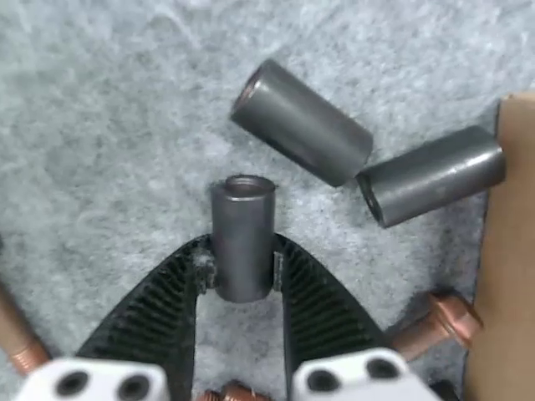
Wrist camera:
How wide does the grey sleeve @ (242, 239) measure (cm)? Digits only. 1.9
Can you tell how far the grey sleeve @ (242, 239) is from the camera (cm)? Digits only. 11.3
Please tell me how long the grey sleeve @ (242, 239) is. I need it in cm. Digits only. 4.1
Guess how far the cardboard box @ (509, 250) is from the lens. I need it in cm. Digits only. 13.0
